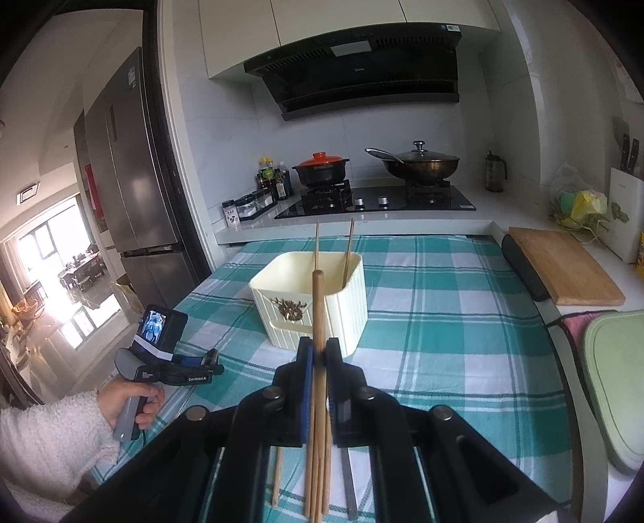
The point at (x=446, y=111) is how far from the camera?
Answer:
About 89.2 centimeters.
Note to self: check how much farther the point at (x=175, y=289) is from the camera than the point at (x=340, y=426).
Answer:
About 113.7 centimeters.
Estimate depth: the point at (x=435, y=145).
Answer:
About 100.7 centimeters.
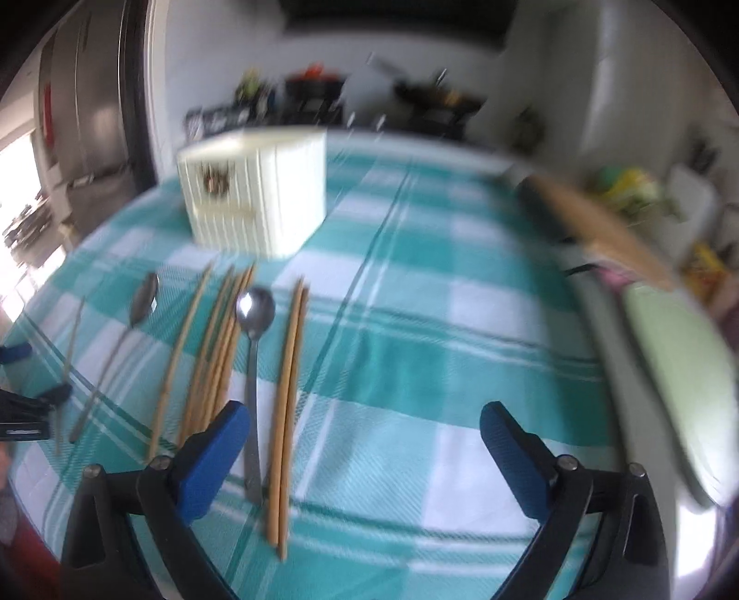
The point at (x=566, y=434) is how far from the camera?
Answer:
About 17.9 centimeters.
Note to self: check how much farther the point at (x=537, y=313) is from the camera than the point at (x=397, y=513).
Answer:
About 13.3 centimeters.
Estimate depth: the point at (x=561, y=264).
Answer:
About 33.9 centimeters.
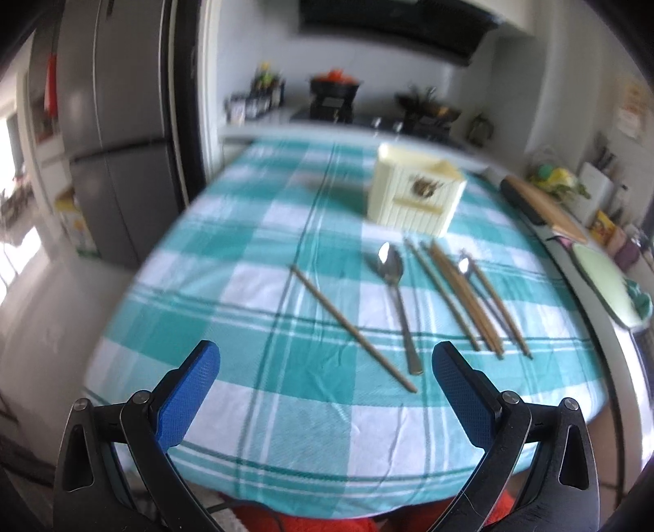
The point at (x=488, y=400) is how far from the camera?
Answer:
About 6.2 centimeters.
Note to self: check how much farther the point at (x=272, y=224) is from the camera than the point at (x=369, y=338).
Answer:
About 14.3 centimeters.
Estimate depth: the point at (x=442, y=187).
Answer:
About 38.3 centimeters.
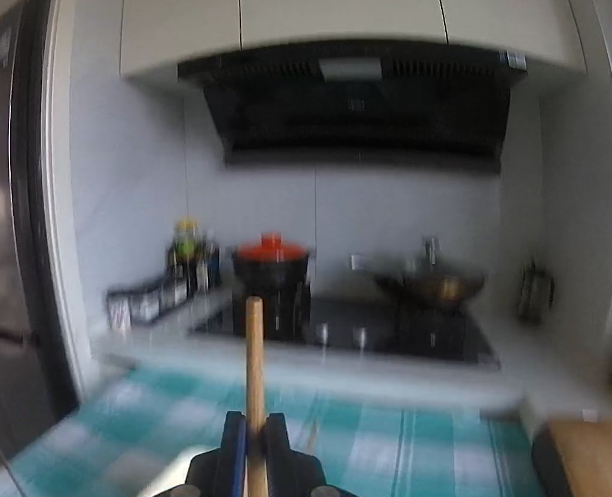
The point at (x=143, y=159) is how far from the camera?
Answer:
About 107.0 centimeters.
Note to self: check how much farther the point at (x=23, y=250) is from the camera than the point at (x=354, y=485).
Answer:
About 31.1 centimeters.
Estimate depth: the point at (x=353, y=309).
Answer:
About 107.7 centimeters.
